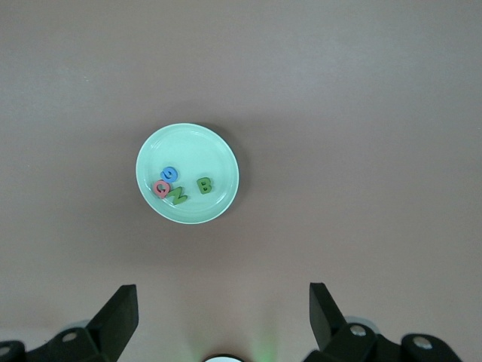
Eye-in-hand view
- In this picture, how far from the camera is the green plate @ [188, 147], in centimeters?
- 56.1 centimeters.
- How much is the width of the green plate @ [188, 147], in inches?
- 7.7 inches.
